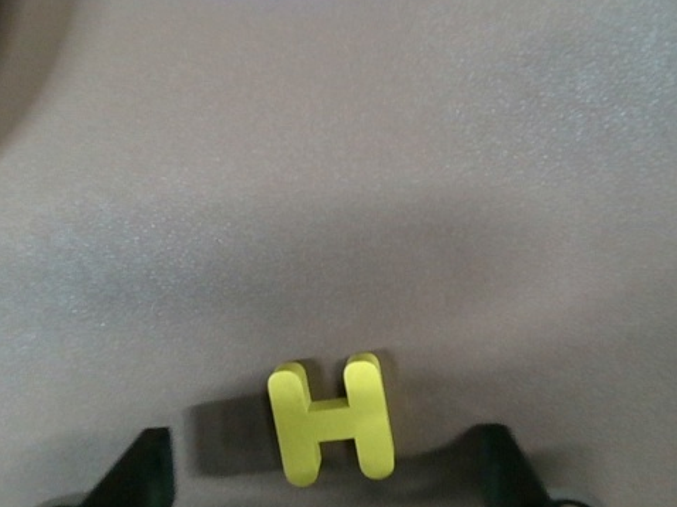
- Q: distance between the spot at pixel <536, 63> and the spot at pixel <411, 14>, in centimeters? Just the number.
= 3.4
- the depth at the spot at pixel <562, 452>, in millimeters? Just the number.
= 143
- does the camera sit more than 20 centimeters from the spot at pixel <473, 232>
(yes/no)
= no
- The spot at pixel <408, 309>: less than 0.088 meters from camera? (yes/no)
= no
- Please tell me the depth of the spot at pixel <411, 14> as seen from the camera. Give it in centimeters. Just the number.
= 13.6
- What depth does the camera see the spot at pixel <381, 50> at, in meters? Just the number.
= 0.138
